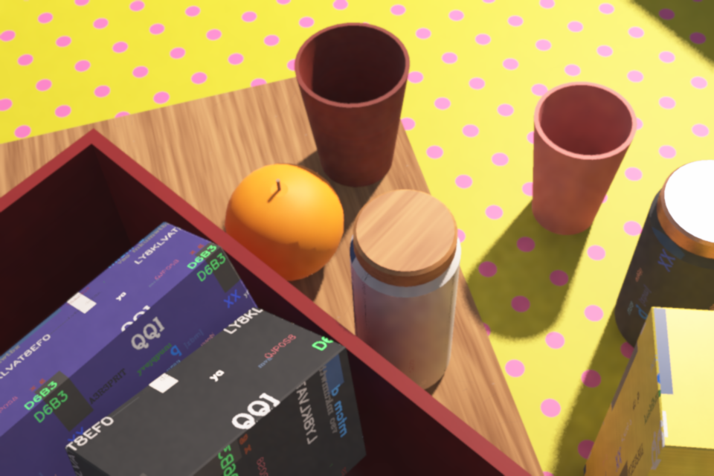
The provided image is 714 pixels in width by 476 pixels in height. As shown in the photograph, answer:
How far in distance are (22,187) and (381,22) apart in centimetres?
36.4

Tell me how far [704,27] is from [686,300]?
1.101ft

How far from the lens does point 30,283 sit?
669mm

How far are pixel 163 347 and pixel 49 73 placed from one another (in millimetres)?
413

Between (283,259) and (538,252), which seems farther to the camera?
(538,252)

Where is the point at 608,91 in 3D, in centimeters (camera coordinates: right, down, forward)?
(16.8, -9.8, 67.6)

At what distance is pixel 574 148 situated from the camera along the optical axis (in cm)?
72.5

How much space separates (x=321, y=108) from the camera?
0.68m

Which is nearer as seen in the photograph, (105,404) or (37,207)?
(105,404)

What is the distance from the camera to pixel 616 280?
71.0 centimetres

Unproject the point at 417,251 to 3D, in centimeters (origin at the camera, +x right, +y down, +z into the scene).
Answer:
(3.3, 0.7, 54.9)

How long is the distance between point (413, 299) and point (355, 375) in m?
0.06

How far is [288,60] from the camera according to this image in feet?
2.75

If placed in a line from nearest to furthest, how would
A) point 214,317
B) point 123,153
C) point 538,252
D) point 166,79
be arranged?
point 214,317
point 123,153
point 538,252
point 166,79

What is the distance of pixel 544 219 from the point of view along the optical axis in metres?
0.73

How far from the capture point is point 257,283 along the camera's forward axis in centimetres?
58.5

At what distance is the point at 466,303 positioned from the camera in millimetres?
701
